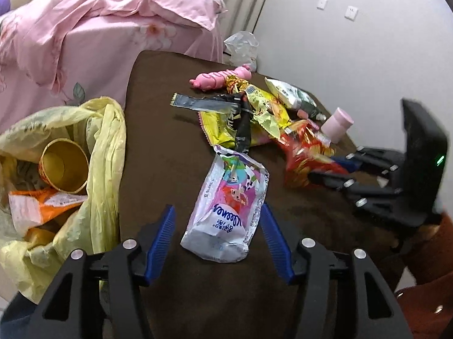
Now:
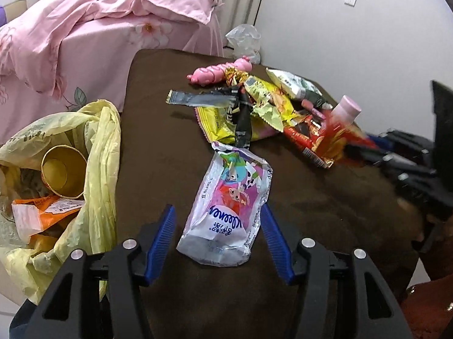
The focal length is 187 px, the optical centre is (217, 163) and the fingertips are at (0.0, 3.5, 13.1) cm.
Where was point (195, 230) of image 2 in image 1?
[200, 226]
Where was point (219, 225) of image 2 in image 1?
[222, 222]
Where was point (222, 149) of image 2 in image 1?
[223, 152]
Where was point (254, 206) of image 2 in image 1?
[252, 207]
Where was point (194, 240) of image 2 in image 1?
[199, 235]
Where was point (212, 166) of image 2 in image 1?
[213, 168]
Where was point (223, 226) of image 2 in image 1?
[225, 223]
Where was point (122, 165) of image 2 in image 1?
[127, 163]
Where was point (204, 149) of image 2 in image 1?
[205, 152]
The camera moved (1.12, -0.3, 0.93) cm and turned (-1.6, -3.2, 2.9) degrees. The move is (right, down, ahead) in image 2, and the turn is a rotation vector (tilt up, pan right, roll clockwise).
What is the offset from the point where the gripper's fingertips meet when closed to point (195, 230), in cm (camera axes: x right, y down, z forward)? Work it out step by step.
Match in image 1: (200, 226)
Lens distortion: small
Corrected for the turn = (200, 226) rotated by (1.6, 3.2, -2.9) degrees = (214, 221)
Shift in x = 214 - 195 = 19 px
Pixels from centre = 214 - 217 = -3 px
Depth = (focal length · move right - pixels from centre · move ahead) / shift = (187 · 1.12 - (-3) · 0.93) / 19 = (209.44 - (-2.79)) / 19 = 212.23 / 19 = 11.2 cm
Right of the camera ≈ -1.3 cm
Down from the camera ≈ 4.3 cm
From the fingertips = (right, down, depth) - fingertips = (-1.3, 4.3, 11.2) - (0.0, 3.5, 13.1) = (-1.3, 0.8, -1.9) cm
If I closed now, would that point be between the fingertips? yes
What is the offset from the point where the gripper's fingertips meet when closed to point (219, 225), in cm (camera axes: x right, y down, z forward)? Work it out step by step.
Match in image 1: (222, 222)
Lens distortion: small
Corrected for the turn = (222, 222) rotated by (1.6, 3.2, -2.9) degrees = (235, 216)
Shift in x = 235 - 219 = 16 px
Pixels from centre = 235 - 217 = 18 px
Depth = (focal length · move right - pixels from centre · move ahead) / shift = (187 · 1.12 - 18 · 0.93) / 16 = (209.44 - 16.74) / 16 = 192.7 / 16 = 12.0 cm
Right of the camera ≈ 0.2 cm
Down from the camera ≈ 4.2 cm
From the fingertips = (right, down, depth) - fingertips = (0.2, 4.2, 12.0) - (0.0, 3.5, 13.1) = (0.2, 0.7, -1.1) cm
If I closed now, would that point be between the fingertips? yes
